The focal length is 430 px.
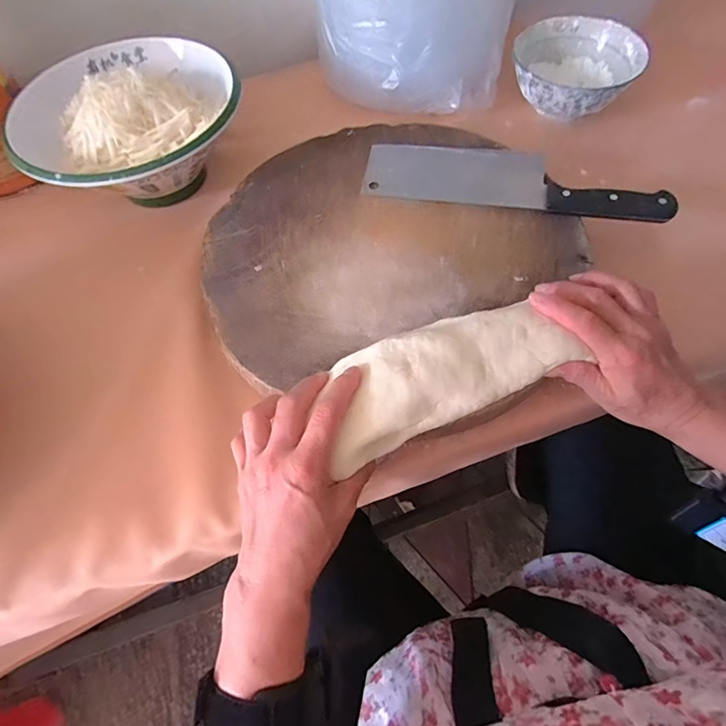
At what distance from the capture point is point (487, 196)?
1.385ft

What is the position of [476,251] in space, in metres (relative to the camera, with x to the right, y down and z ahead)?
(0.106, -0.105, 0.404)

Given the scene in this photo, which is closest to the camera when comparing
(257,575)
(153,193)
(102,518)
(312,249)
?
(257,575)

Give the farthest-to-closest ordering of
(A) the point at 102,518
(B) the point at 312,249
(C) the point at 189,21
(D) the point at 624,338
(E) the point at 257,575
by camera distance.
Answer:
(C) the point at 189,21 → (B) the point at 312,249 → (A) the point at 102,518 → (D) the point at 624,338 → (E) the point at 257,575

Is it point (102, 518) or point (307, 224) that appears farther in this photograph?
point (307, 224)

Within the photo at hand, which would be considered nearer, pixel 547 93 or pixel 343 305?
pixel 343 305

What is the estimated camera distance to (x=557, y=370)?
0.325 meters

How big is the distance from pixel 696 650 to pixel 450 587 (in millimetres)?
716

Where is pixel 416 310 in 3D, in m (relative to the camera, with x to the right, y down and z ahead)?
(0.046, -0.046, 0.375)

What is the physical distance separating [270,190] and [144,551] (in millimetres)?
355

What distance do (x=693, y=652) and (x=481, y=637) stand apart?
0.149m

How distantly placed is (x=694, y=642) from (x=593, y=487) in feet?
0.746

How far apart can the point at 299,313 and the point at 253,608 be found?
0.227 m

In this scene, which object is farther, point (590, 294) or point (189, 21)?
point (189, 21)

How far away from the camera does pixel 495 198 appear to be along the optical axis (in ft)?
1.375

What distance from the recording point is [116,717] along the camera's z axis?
0.866 meters

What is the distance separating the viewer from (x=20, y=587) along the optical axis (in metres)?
0.329

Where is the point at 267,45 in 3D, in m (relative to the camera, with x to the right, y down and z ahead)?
(-0.140, -0.465, 0.632)

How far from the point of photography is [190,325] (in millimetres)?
428

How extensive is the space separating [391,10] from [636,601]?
61.4cm

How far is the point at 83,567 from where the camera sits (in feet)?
1.084

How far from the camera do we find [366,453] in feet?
0.985

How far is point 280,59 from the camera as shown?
25.48 inches
